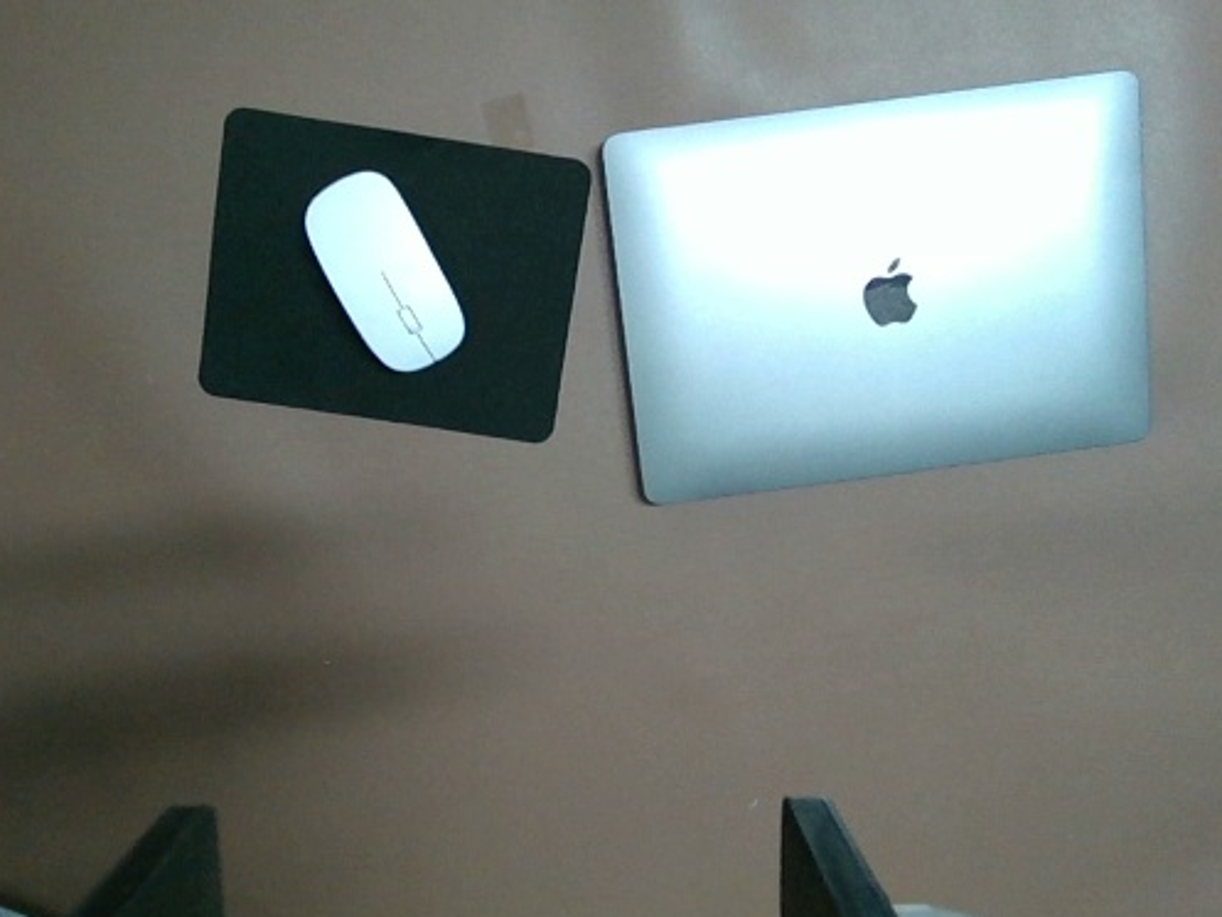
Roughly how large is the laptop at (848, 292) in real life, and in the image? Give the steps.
Real size ≈ 30.0 cm
Opposite edges: (623, 320), (1143, 256)
Size in pixels = √((1143 − 623)² + (320 − 256)²) = 524 px
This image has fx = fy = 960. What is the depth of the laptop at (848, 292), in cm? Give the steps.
Distance from the camera = focal length × real size / size in pixels = 960 × 30.0 / 524 = 55.0 cm
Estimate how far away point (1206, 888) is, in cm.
61.0
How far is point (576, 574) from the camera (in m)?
0.569
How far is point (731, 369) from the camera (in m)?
0.546
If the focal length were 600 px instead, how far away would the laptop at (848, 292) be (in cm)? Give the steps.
Distance from the camera = focal length × real size / size in pixels = 600 × 30.0 / 524 = 34.4 cm
